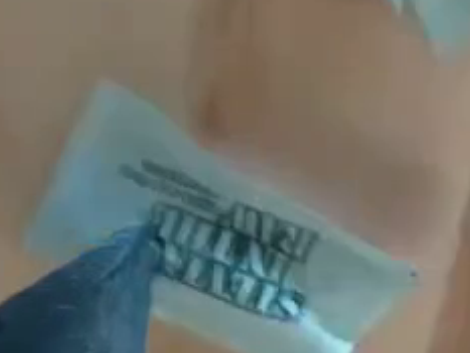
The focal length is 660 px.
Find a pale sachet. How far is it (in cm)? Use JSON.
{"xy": [273, 283], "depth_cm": 11.7}
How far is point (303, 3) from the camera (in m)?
0.102
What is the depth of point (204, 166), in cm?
11.0
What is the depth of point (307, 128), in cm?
10.8
